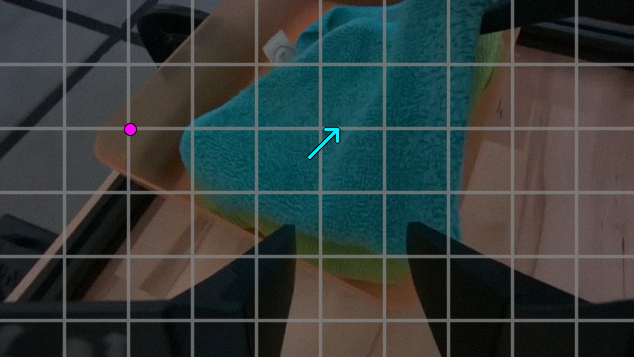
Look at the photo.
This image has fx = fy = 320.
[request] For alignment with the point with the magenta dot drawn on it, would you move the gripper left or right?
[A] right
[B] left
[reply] B
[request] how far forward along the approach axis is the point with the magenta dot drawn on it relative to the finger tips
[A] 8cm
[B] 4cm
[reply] A
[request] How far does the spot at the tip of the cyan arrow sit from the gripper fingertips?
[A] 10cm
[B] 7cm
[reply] B
